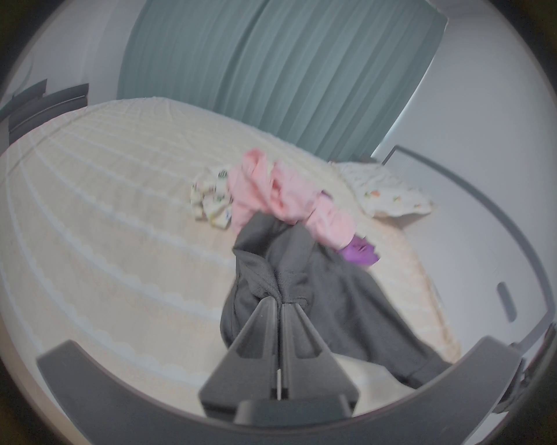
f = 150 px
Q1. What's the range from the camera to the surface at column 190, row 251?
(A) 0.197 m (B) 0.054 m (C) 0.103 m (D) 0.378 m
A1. (A)

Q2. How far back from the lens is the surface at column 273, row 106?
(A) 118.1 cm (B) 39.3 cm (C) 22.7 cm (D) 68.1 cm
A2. (A)

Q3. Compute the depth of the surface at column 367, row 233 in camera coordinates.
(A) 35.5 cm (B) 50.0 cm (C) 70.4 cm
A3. (B)

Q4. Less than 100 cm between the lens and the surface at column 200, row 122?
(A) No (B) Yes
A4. (B)

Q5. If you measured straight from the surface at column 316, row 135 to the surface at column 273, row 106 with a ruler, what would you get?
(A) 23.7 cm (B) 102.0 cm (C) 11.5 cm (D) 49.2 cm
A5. (D)

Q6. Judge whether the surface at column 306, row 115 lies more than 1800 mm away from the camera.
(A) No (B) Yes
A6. (A)

